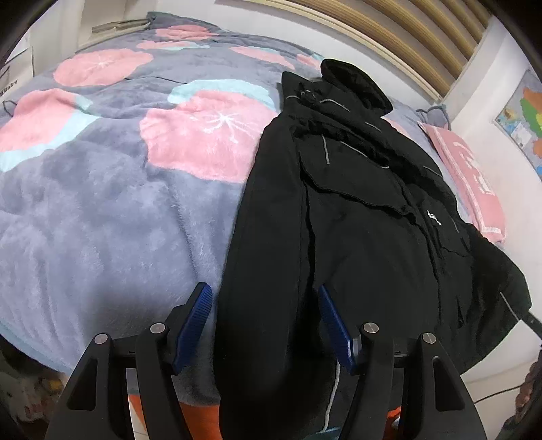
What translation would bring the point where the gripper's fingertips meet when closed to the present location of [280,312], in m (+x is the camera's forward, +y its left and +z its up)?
(-0.022, -0.008, -0.010)

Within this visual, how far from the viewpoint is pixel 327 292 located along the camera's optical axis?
10.1 centimetres

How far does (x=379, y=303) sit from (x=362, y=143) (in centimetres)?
25.0

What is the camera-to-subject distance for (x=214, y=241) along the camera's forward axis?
0.13 meters

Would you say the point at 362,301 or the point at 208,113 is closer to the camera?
the point at 362,301

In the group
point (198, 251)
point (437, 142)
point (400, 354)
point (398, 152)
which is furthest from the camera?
point (437, 142)

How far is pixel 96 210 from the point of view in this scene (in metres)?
0.11

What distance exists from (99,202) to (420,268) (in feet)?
0.96

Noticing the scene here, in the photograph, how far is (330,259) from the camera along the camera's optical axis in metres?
0.14

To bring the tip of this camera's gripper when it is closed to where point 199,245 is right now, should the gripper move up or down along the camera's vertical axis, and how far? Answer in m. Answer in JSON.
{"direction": "up", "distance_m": 0.025}

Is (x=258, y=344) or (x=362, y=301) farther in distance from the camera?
(x=362, y=301)

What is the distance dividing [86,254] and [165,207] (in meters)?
0.07

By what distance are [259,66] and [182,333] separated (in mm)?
614

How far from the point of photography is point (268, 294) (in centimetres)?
11.3

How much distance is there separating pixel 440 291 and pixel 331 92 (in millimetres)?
358

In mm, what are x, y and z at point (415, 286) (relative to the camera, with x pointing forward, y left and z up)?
(158, -141, -54)

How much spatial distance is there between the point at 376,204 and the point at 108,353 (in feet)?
0.78

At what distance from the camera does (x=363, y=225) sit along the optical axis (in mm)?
175

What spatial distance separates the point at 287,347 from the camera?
102mm

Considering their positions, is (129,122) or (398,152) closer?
(129,122)

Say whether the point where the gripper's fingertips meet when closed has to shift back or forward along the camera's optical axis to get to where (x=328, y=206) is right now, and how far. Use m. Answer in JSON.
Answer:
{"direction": "forward", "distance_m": 0.044}

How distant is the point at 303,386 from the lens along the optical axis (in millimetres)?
94

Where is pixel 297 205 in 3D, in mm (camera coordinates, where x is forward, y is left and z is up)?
(157, -23, 18)

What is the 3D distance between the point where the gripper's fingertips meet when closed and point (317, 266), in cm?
3.6

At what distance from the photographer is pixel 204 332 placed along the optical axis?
102 mm

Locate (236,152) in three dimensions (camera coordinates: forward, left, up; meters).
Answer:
(0.194, 0.030, 0.076)

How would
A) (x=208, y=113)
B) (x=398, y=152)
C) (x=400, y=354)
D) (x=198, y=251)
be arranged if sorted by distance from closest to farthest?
(x=400, y=354)
(x=198, y=251)
(x=208, y=113)
(x=398, y=152)
